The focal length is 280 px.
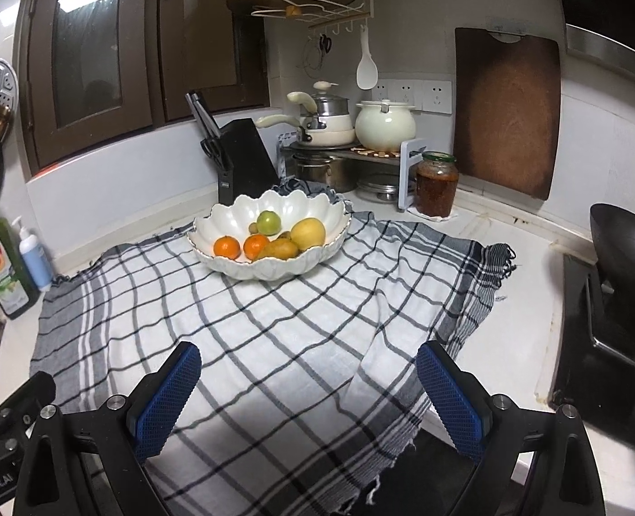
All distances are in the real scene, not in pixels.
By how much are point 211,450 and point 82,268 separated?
0.562 metres

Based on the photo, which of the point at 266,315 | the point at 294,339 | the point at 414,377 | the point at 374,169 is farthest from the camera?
the point at 374,169

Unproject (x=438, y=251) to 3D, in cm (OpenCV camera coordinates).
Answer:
(22.2, -1.2, 48.0)

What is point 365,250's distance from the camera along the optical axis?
49.5 cm

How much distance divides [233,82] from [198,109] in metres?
0.282

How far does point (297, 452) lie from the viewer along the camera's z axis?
206 millimetres

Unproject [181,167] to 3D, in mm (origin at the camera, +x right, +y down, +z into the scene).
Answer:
(-360, -243, 650)

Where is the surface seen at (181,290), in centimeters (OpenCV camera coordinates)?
(-22.0, 5.3, 41.3)

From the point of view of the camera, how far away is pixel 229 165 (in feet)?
2.090

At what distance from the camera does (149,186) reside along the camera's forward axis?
605mm

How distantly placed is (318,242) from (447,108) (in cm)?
51.0

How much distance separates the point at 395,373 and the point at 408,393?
2.8cm

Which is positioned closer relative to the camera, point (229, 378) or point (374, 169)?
point (229, 378)

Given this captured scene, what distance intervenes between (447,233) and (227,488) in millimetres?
579

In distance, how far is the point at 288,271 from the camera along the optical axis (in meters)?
0.389

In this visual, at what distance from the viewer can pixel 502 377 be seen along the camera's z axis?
24.8cm

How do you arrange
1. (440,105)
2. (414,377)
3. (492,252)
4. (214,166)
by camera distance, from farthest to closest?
(214,166) → (440,105) → (492,252) → (414,377)

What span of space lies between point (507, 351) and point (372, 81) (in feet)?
2.173

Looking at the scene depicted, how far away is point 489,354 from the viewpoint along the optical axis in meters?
0.280

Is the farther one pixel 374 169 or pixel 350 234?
pixel 374 169

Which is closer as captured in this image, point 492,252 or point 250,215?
point 492,252

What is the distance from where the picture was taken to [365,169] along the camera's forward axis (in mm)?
788

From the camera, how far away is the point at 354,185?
2.591ft
